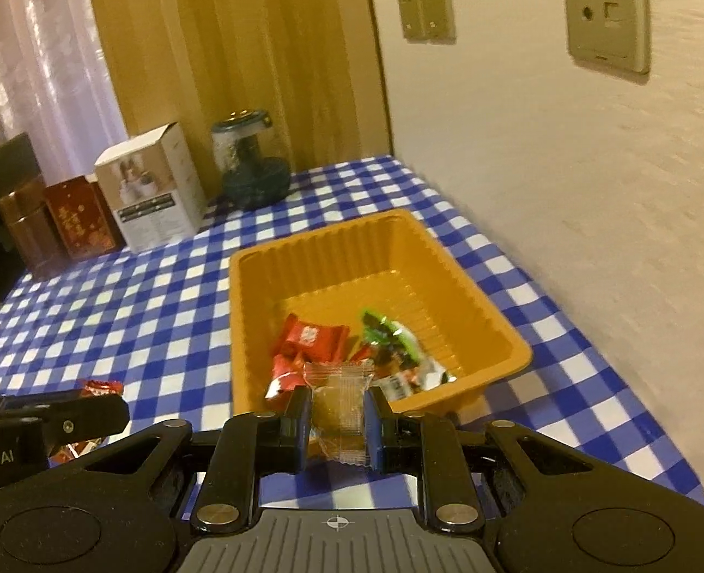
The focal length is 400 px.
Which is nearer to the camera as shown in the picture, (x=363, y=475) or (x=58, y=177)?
(x=363, y=475)

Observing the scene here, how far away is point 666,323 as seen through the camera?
0.804 ft

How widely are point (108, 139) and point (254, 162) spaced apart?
116.8 cm

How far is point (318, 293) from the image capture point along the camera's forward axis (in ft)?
1.558

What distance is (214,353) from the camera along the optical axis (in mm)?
422

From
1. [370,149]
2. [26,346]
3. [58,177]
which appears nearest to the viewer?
[26,346]

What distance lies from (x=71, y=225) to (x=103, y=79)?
1.007m

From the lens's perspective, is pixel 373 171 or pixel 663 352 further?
pixel 373 171

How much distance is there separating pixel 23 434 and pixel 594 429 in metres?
0.353

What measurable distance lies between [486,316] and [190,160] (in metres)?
0.621

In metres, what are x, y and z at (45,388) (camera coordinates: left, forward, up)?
(0.395, 0.405, -0.130)

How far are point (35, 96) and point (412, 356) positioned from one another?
178.9 cm

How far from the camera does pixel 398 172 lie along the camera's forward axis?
2.408 feet

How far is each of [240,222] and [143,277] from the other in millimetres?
188

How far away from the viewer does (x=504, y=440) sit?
0.080 m

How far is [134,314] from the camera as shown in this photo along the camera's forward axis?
0.510 metres

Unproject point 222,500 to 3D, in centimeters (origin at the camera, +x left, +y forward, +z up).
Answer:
(2.1, 5.8, -3.5)

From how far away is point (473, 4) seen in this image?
365 mm

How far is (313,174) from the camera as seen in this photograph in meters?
0.787

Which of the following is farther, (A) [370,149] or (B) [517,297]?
(A) [370,149]

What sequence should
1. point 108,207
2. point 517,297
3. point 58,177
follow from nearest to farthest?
point 517,297 < point 108,207 < point 58,177

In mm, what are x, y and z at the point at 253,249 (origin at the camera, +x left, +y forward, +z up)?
(111, 453, 42)

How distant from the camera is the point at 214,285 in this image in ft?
1.752
